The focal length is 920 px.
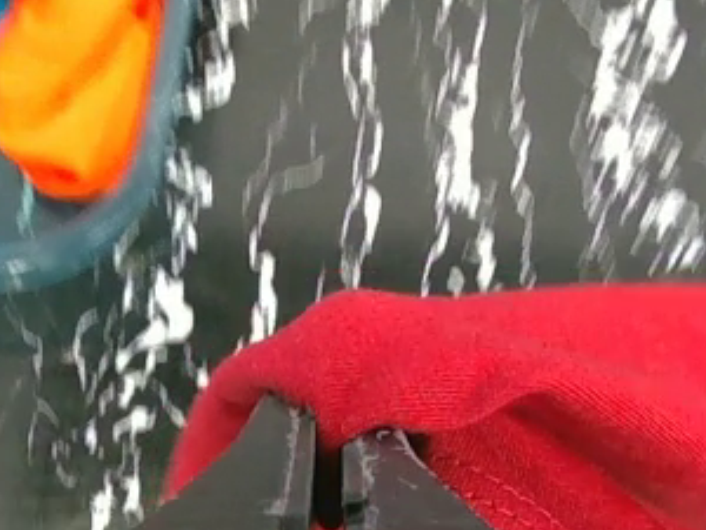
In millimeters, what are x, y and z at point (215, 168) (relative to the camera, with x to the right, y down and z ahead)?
(-81, -57, 543)

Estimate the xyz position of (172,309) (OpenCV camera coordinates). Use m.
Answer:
(-0.101, 0.025, 0.513)

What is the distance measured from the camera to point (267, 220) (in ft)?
1.756

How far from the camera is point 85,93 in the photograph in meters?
0.489

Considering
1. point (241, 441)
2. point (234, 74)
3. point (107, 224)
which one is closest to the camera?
point (241, 441)

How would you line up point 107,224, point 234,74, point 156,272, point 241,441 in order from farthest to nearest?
point 234,74 → point 156,272 → point 107,224 → point 241,441

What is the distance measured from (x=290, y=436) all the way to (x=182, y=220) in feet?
1.415

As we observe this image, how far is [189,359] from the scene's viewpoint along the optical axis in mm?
505

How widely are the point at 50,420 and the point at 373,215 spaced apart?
21.4cm

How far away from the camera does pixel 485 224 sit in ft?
1.793

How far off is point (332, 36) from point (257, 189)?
0.114 metres

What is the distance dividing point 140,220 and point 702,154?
1.139 ft

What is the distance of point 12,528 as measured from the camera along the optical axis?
0.469 m

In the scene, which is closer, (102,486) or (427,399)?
(427,399)

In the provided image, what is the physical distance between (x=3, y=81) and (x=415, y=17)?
255 mm

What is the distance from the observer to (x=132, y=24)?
493 mm

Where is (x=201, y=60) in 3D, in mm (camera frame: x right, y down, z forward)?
(-93, -126, 565)

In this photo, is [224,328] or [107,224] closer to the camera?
[107,224]

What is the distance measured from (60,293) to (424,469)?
44.4 centimetres

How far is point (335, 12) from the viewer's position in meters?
0.584

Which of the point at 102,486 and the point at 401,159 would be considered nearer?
the point at 102,486

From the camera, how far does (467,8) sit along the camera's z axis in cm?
59.5

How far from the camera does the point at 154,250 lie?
1.717ft
